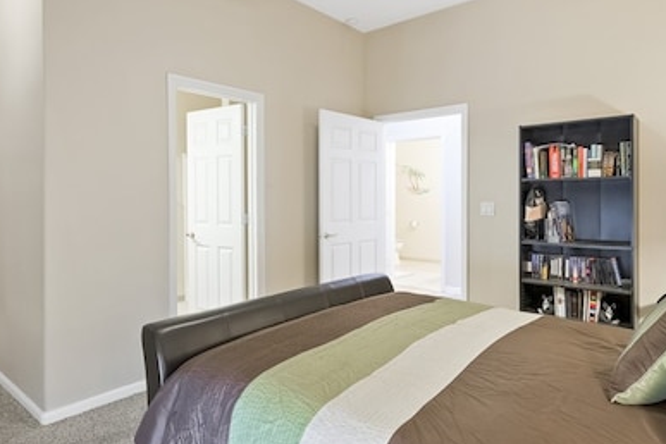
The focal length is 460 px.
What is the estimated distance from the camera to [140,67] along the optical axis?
2998mm

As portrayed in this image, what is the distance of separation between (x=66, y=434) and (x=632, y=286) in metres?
3.57

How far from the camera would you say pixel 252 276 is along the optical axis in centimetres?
390

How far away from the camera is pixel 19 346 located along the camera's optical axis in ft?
9.59

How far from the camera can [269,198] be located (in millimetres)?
3935

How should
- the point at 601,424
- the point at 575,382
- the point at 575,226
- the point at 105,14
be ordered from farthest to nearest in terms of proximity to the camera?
1. the point at 575,226
2. the point at 105,14
3. the point at 575,382
4. the point at 601,424

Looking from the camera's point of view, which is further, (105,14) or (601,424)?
(105,14)

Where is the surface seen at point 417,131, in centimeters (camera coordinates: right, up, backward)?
(119, 128, -636)

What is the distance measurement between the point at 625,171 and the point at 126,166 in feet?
11.0

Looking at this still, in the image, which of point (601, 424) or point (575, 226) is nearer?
point (601, 424)

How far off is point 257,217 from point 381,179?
4.98 ft

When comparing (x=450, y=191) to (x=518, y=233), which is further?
(x=450, y=191)

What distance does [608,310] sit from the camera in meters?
3.33

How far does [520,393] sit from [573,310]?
2461 mm

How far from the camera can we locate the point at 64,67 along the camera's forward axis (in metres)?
2.64

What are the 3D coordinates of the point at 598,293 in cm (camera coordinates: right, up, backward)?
(195, -52, -337)

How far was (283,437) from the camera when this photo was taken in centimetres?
130

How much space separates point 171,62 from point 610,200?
11.0ft

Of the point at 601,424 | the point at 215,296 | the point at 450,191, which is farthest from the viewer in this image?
the point at 450,191

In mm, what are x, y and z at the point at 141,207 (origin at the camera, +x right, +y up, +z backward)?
(-1254, 103, -3056)

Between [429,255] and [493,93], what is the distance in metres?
4.82

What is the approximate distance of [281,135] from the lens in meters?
4.00

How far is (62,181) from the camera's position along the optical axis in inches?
105
